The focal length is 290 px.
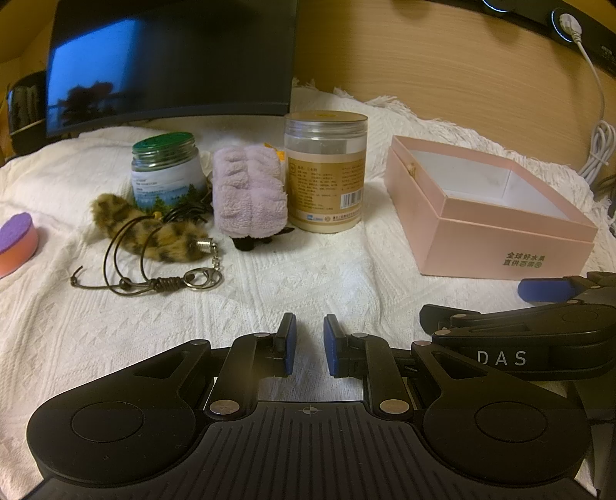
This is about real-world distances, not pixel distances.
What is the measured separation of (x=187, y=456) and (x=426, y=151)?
390 mm

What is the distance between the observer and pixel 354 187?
244mm

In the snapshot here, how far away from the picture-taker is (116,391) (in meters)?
0.056

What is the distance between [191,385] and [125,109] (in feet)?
1.747

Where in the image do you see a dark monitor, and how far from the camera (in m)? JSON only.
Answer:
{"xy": [169, 61], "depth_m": 0.324}

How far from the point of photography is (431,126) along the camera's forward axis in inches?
15.28

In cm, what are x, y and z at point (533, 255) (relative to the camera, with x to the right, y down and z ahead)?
(19.3, 0.0, 19.6)

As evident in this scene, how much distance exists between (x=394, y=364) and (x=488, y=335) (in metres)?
0.047

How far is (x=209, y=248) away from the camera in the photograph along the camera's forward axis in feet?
0.718

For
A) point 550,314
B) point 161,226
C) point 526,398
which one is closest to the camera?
point 526,398

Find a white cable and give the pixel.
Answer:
(596, 127)

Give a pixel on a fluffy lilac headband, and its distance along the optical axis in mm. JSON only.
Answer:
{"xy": [249, 192], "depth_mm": 202}

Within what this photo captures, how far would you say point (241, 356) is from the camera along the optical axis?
0.276 feet

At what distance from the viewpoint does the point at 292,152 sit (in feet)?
0.760

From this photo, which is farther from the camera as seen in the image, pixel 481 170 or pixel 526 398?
pixel 481 170

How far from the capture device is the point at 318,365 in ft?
0.487

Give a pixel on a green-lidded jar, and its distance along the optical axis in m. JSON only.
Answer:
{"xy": [166, 173], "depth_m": 0.235}

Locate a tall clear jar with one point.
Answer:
(325, 173)

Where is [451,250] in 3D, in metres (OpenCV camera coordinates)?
(0.106, -0.004, 0.201)

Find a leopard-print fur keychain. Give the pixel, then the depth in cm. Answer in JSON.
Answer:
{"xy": [148, 231], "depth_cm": 21.3}

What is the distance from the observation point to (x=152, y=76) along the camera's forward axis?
0.342 metres

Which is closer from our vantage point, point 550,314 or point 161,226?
point 550,314

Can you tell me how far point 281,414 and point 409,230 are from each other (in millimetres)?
226
